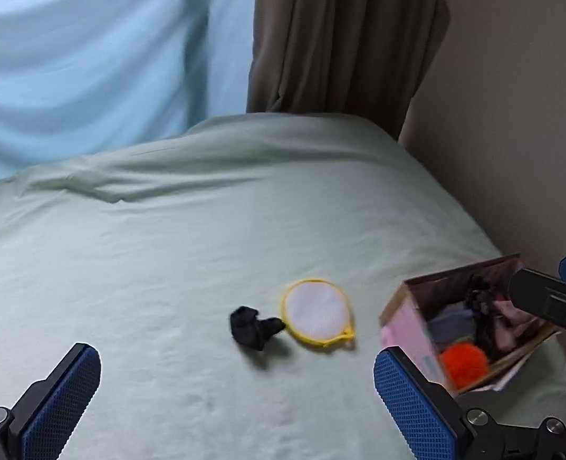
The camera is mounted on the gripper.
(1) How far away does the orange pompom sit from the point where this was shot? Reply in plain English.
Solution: Looking through the camera, the orange pompom is about 13.2 inches away.
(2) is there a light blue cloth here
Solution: Yep
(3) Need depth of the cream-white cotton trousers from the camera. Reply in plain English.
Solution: The camera can't see the cream-white cotton trousers from here.
